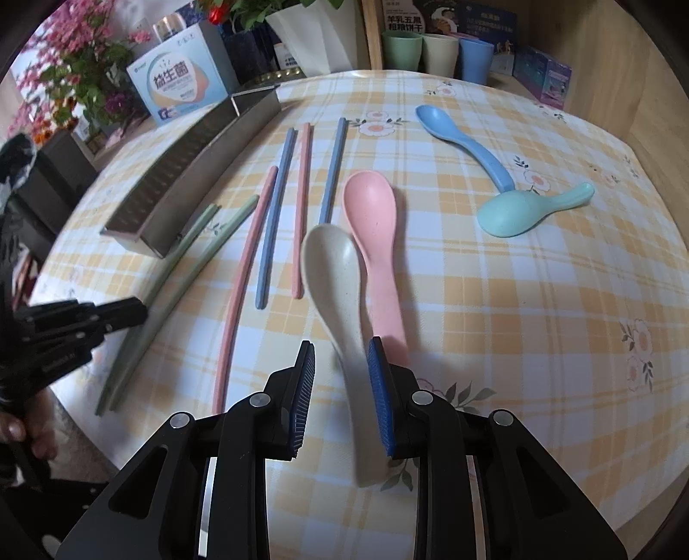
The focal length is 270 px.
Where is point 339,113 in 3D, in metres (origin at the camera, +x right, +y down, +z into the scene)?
(0.000, -0.215, 0.283)

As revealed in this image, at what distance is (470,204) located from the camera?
182 millimetres

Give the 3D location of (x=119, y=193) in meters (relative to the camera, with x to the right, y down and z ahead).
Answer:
(-0.369, -0.156, 0.310)

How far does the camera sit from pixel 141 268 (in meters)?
0.205

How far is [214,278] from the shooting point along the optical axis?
7.21 inches

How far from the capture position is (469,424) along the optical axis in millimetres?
67

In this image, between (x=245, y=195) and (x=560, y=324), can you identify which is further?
(x=245, y=195)

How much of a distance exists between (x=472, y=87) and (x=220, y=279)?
1.502ft

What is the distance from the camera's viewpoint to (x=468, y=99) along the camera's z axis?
0.929 feet

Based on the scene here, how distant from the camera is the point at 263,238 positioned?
0.194 m

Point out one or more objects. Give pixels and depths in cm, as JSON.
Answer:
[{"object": "cream spoon", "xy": [329, 267], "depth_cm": 15.2}]

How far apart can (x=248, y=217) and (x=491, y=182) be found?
210mm

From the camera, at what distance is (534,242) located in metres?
0.155

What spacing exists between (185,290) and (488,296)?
214 millimetres

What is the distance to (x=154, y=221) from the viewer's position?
18.1 centimetres

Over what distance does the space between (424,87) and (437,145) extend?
181mm

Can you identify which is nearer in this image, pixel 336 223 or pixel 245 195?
pixel 336 223

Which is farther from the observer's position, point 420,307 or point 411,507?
point 420,307
